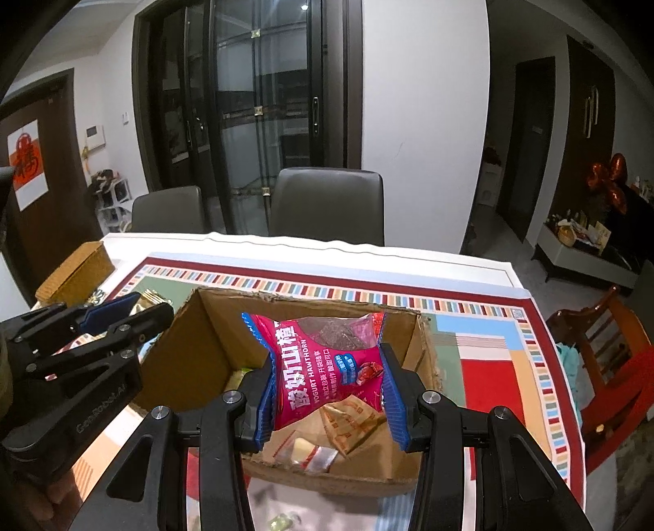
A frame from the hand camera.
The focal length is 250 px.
Is it the orange-printed packet at (352, 420) or point (155, 328) that's farther from the camera?
Answer: the orange-printed packet at (352, 420)
330 mm — is the open cardboard box at (203, 339) closer than that to the camera?
Answer: yes
Is distance camera to the pink yogurt hawthorn packet at (322, 360) smaller than 200 mm?
Answer: yes
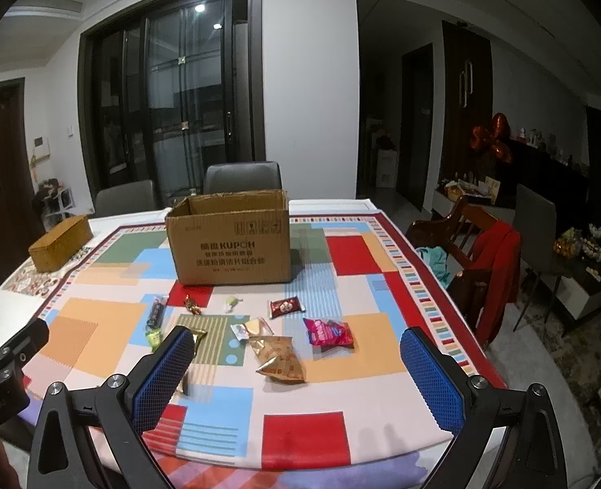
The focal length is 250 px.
Is it point (264, 183) or the pink packet at (329, 332) that's farther from the camera?
Answer: point (264, 183)
4400 mm — is point (389, 139) closer than that to the camera?
Answer: yes
Is distance camera to point (371, 106) smaller than 2000 mm?
Answer: no
